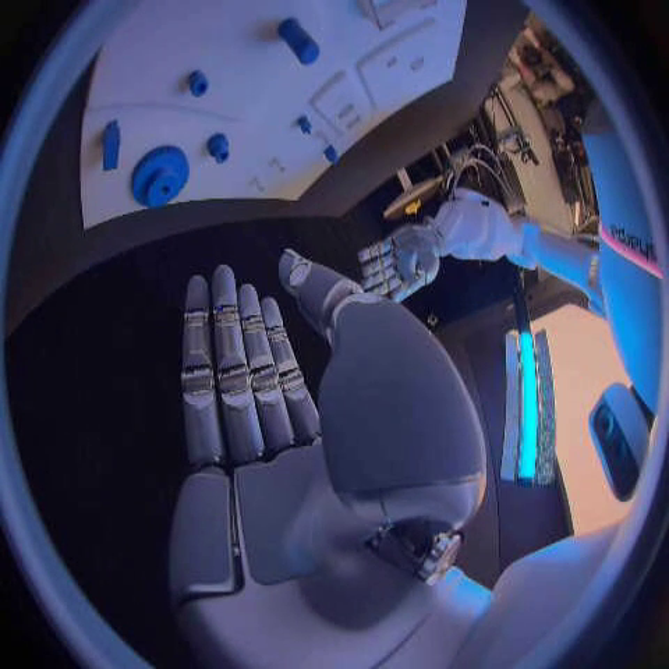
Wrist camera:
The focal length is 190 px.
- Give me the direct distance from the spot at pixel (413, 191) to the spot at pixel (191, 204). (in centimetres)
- Estimated: 160.5 cm.
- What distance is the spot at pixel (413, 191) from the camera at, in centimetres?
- 128.2 cm from the camera.
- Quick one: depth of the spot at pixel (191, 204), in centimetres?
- That's 19.5 cm.
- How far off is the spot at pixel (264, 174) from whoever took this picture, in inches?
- About 9.6 in from the camera.
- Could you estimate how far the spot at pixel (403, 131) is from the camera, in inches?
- Approximately 12.4 in.
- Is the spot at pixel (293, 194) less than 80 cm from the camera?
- yes
